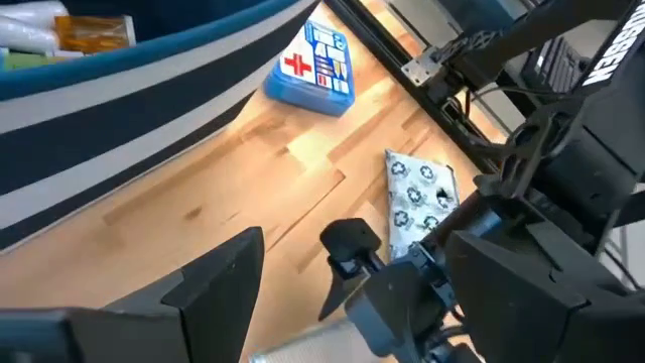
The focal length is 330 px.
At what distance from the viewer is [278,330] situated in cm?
33.6

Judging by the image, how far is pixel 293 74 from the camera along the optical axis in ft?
1.48

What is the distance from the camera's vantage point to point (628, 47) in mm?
223

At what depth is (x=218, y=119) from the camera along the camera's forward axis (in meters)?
0.32

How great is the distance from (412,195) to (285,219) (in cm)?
18.9

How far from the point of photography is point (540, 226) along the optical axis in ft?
0.65

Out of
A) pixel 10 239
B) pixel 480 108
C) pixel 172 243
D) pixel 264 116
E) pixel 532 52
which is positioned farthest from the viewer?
pixel 532 52

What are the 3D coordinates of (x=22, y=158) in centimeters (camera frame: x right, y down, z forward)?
(-12.4, -1.0, 13.2)

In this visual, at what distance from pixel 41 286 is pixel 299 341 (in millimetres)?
221

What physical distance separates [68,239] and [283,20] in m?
0.27

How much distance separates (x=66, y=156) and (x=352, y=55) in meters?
0.54

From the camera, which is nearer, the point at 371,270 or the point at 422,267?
the point at 422,267

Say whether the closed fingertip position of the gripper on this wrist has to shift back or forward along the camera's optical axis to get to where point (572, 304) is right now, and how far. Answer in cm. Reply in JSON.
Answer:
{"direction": "back", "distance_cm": 5.0}

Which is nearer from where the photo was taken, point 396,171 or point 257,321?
point 257,321

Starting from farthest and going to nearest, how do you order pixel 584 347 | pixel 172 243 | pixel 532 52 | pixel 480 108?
pixel 532 52, pixel 480 108, pixel 172 243, pixel 584 347

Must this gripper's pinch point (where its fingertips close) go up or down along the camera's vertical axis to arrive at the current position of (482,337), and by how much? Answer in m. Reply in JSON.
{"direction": "down", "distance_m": 0.021}

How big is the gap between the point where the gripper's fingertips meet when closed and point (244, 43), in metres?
0.13

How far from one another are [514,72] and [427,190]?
543 mm

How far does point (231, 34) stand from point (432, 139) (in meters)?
0.53

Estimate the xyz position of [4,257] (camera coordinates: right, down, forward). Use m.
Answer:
(-0.258, 0.059, 0.260)

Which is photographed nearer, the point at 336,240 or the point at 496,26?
the point at 336,240

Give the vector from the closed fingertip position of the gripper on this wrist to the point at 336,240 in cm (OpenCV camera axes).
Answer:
(0.0, 3.5, 20.3)

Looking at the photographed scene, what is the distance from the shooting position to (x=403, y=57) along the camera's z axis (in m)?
0.68

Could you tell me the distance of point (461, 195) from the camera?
1.915 ft

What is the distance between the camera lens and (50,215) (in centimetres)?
23.7

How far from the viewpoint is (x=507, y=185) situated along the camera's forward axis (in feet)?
0.69

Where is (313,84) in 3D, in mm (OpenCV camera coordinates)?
(-16, -142, 462)
